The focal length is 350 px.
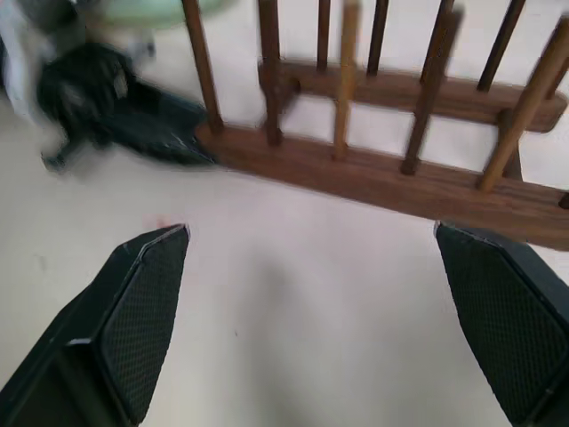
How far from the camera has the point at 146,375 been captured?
71 mm

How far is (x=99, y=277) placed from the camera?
67 mm

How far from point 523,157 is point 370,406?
176mm

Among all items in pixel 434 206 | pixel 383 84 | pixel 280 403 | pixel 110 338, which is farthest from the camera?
pixel 383 84

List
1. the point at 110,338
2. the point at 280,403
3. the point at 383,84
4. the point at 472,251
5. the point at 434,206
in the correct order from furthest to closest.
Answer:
the point at 383,84 > the point at 434,206 > the point at 280,403 > the point at 472,251 > the point at 110,338

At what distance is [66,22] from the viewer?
0.613 ft

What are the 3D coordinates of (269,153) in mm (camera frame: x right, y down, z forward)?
(-5, -34, 200)

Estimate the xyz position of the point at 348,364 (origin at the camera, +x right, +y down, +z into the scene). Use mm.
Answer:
(27, 59, 139)

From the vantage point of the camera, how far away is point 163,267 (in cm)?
8.2

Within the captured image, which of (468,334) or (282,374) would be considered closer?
(468,334)

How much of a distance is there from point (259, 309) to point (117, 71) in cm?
16.1

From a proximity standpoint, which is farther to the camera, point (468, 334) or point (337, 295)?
point (337, 295)

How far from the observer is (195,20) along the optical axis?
0.170 metres

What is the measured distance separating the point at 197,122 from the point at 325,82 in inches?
4.06

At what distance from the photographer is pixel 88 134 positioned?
8.28 inches

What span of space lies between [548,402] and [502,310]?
1.7 centimetres

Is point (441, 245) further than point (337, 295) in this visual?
No

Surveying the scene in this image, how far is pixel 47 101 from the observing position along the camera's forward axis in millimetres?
189

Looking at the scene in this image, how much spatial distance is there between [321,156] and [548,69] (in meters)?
0.106

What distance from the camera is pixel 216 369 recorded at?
0.459ft

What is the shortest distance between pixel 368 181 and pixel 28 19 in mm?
187

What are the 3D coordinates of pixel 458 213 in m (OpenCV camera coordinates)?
(0.091, 0.000, 0.177)

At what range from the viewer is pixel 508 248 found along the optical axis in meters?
0.073
